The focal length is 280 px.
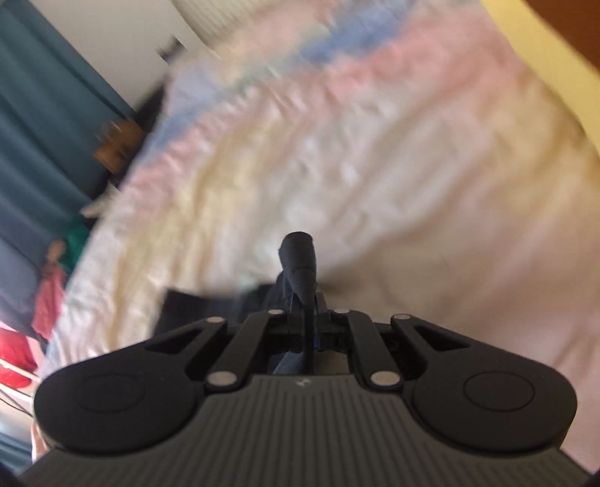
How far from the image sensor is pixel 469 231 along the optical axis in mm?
138

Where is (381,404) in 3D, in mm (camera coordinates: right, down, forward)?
(15, 34, 47)

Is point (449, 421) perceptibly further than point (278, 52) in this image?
No

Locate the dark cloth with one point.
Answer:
[195,311]

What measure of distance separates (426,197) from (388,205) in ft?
0.09

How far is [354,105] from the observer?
25.9cm

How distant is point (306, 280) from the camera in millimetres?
117

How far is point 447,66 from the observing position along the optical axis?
0.701 feet

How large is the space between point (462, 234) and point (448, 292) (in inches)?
1.37

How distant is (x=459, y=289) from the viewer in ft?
0.42

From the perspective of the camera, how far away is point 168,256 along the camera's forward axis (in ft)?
1.08

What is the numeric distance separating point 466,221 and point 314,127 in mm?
192

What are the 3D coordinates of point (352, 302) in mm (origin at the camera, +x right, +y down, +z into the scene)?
(28, 42, 162)

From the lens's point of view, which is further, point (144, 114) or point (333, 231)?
point (144, 114)

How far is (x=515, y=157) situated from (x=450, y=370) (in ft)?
0.51

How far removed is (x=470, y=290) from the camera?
12.3cm

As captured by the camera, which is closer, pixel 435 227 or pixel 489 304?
pixel 489 304

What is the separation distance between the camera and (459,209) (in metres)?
0.15
